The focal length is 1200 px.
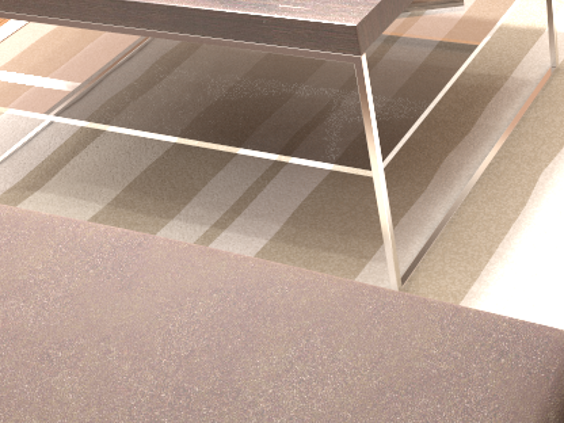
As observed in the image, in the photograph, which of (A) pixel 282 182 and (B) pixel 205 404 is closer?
(B) pixel 205 404

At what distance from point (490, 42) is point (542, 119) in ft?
1.30

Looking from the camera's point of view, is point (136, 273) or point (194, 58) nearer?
point (136, 273)

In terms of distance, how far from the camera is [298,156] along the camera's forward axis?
2.13 meters

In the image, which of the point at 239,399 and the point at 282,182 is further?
the point at 282,182

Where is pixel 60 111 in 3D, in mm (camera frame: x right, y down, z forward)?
(-440, -200, 2423)

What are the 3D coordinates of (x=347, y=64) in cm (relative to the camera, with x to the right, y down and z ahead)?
(13, -29, 238)

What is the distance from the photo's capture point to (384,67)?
2343 millimetres

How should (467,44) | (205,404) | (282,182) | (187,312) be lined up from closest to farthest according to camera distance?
(205,404) → (187,312) → (467,44) → (282,182)

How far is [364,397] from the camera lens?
1.20 m

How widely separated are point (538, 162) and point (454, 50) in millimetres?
301

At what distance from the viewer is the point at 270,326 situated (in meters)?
1.31

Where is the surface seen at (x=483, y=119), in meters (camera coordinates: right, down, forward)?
(0.44, -0.20, 2.61)

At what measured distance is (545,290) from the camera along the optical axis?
212 centimetres

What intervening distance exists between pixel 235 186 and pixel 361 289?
1248 millimetres

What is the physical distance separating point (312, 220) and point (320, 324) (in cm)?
113

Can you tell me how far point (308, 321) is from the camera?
4.29 feet

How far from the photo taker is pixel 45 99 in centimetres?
248

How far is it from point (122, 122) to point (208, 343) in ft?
3.67

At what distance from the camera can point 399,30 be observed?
2460mm

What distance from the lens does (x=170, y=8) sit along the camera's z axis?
206 cm

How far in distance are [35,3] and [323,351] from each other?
1.21 m

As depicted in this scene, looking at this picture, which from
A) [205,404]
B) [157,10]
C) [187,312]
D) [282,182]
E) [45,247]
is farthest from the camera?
[282,182]
